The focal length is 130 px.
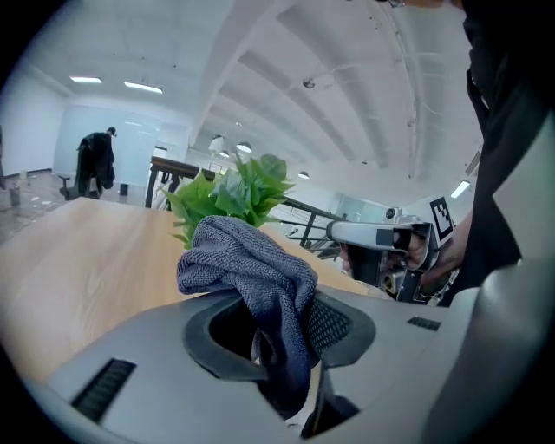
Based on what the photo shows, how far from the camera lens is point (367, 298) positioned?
0.223ft

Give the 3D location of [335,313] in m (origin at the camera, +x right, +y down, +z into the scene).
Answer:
(0.034, 0.053, 0.063)

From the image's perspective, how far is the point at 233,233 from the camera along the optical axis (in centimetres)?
8.9

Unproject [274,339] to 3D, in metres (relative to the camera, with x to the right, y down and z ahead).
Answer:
(-0.001, 0.091, 0.081)

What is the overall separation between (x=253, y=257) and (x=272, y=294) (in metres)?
0.028

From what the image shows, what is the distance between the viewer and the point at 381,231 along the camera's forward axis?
0.108 metres

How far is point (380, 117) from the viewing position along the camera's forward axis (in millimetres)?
2020

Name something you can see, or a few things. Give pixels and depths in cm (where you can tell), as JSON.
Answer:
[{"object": "cloth", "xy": [251, 261], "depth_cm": 8.4}, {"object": "plant", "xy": [235, 192]}]

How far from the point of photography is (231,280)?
8.1 cm

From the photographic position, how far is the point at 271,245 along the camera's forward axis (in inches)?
3.63

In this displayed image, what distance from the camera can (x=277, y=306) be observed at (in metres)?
0.080

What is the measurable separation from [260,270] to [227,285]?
0.091 feet

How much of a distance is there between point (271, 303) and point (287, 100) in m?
4.037

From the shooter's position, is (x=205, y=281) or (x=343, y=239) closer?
(x=205, y=281)

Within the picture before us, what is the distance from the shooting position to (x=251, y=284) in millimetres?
80

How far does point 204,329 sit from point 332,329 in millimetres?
71

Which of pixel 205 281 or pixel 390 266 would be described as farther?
pixel 390 266

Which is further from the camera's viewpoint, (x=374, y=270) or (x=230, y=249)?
(x=374, y=270)
